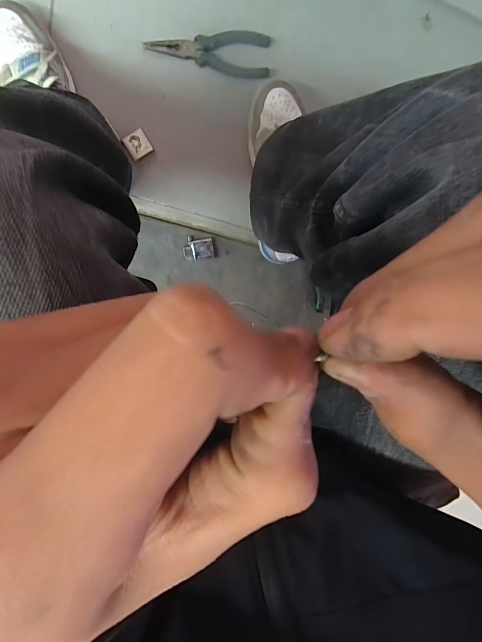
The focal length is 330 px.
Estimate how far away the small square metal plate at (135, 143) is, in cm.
53.2
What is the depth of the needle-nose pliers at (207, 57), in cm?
51.7
